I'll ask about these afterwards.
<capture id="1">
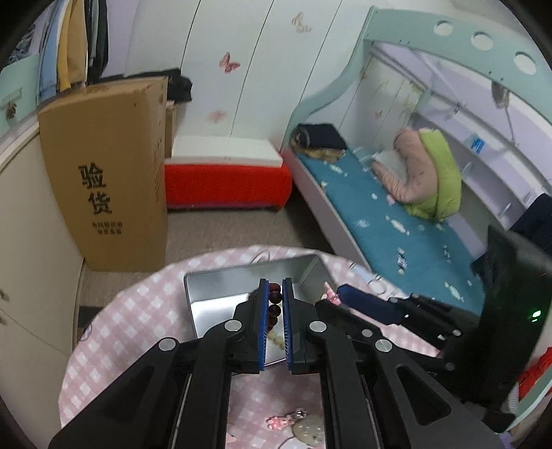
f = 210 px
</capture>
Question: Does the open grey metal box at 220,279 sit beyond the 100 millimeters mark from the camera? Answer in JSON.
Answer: {"value": true}

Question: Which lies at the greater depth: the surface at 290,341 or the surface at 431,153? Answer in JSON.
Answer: {"value": "surface at 431,153"}

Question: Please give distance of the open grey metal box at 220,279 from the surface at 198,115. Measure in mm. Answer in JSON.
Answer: {"value_mm": 1284}

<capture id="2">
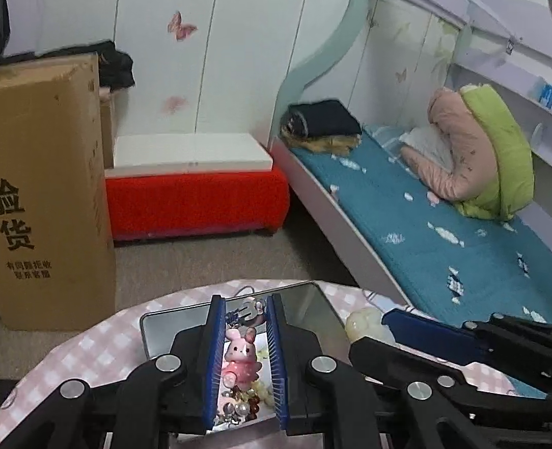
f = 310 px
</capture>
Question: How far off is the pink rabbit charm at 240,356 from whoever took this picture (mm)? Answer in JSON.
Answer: {"value_mm": 112}

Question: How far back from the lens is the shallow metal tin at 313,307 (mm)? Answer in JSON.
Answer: {"value_mm": 260}

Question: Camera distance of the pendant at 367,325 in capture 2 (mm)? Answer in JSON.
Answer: {"value_mm": 148}

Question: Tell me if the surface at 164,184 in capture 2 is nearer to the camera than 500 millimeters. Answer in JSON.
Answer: {"value": false}

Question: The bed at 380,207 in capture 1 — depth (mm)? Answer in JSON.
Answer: {"value_mm": 1112}

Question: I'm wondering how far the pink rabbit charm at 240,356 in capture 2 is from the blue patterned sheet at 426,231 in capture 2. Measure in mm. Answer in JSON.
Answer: {"value_mm": 1101}

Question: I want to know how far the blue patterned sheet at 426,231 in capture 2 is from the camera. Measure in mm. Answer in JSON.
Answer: {"value_mm": 1059}

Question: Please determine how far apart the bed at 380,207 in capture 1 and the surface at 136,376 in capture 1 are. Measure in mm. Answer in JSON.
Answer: {"value_mm": 1251}

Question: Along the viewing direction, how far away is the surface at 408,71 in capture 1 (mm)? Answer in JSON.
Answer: {"value_mm": 1118}

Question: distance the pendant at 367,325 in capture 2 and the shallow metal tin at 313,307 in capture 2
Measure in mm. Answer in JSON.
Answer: {"value_mm": 114}

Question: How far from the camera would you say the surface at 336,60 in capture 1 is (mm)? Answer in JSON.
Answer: {"value_mm": 1050}

